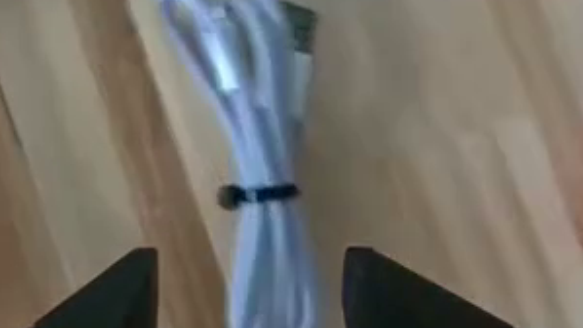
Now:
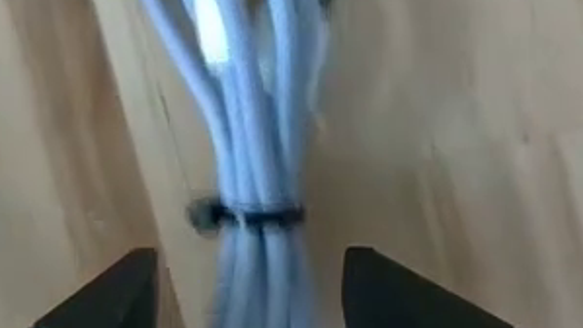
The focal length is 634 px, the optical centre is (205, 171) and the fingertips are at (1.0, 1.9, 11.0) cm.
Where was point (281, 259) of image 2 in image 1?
[281, 223]
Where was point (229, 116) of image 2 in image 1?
[239, 124]
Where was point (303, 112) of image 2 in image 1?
[288, 116]
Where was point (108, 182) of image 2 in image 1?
[163, 181]
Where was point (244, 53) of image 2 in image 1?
[243, 79]
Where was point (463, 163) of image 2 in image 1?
[422, 152]
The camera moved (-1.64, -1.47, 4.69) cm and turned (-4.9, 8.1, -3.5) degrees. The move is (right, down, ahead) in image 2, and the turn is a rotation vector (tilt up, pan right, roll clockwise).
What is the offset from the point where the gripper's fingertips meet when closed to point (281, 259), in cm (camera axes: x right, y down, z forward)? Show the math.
In image 1: (281, 223)
Lens distortion: small
Without the rotation = (281, 223) rotated by (4.9, -8.1, 3.5) degrees = (189, 170)
Shift in x = 189 - 281 = -92 px
Pixels from centre = 189 - 205 = -16 px
Depth = (focal length * move right - pixels from centre * move ahead) / shift = (634 * (-1.64) - (-16) * 4.69) / (-92) = (-1039.76 - (-75.04)) / (-92) = -964.72 / (-92) = 10.5 cm
Right of the camera = (x - centre x) * depth / focal length = (281 - 205) * 10.5 / 634 = 1.3 cm
Down from the camera = (y - centre y) * depth / focal length = (259 - 171) * 10.5 / 634 = 1.5 cm
Offset = (right, down, depth) - fingertips = (1.3, 1.5, 10.5) - (1.0, 1.9, 11.0) = (0.3, -0.4, -0.5) cm
If I closed now, would that point be between the fingertips? yes
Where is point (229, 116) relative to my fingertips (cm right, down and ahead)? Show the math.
In image 1: (239, 124)
Lens distortion: small
Without the rotation = (239, 124) rotated by (4.9, -8.1, 3.5) degrees = (154, 68)
Shift in x = 154 - 229 = -75 px
Pixels from centre = 154 - 205 = -51 px
Depth = (focal length * move right - pixels from centre * move ahead) / shift = (634 * (-1.64) - (-51) * 4.69) / (-75) = (-1039.76 - (-239.19)) / (-75) = -800.57 / (-75) = 10.7 cm
Right of the camera = (x - centre x) * depth / focal length = (229 - 205) * 10.7 / 634 = 0.4 cm
Down from the camera = (y - centre y) * depth / focal length = (116 - 171) * 10.7 / 634 = -0.9 cm
Offset = (right, down, depth) - fingertips = (0.4, -0.9, 10.7) - (1.0, 1.9, 11.0) = (-0.6, -2.8, -0.3) cm
If I closed now, would that point be between the fingertips? no
